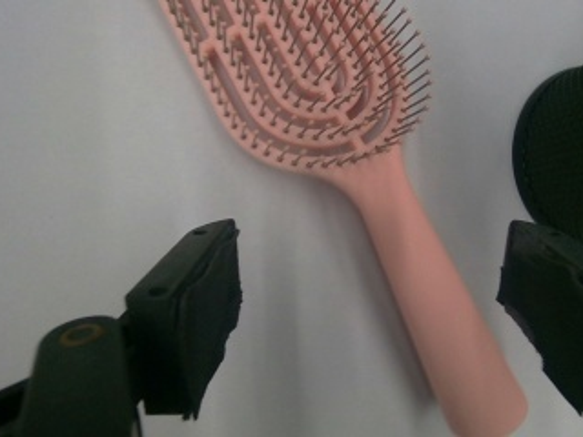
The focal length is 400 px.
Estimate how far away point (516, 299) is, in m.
0.097
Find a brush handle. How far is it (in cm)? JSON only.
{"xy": [478, 392], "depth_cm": 13.3}
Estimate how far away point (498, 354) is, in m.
0.138
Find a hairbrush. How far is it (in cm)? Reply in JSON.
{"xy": [308, 66], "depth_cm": 13.5}
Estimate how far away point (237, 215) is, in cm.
14.1
